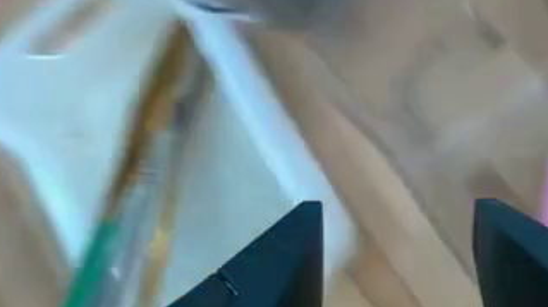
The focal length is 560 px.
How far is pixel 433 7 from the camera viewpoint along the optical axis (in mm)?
294

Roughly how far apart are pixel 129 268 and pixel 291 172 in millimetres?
97

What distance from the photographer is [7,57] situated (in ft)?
1.04

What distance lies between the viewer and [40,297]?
38.8 centimetres

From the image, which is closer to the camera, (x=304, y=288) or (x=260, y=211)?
(x=304, y=288)

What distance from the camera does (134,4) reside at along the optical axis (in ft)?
1.05

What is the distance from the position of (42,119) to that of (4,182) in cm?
7.7

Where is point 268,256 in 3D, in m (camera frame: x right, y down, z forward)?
(0.000, 0.015, 0.082)

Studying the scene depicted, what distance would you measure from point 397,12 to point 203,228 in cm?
16.7

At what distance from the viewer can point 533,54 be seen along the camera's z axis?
10.72 inches

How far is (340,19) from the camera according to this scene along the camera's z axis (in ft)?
1.03

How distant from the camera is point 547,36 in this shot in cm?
27.0

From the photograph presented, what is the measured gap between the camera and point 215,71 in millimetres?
339

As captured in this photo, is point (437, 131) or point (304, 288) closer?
point (304, 288)

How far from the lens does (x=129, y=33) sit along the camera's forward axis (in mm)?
339

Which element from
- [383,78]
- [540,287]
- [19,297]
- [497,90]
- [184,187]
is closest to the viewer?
[540,287]

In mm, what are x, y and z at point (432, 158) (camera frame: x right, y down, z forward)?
(85, 3, 291)

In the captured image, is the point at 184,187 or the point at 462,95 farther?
the point at 184,187

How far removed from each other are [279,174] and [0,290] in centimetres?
21.4

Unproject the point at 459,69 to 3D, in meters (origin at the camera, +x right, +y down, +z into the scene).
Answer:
(0.099, -0.045, 0.288)

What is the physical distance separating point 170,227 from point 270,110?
0.09 m

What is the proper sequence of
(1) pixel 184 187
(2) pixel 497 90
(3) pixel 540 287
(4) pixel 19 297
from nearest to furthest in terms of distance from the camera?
(3) pixel 540 287 < (2) pixel 497 90 < (1) pixel 184 187 < (4) pixel 19 297

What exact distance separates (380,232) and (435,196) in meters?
0.04
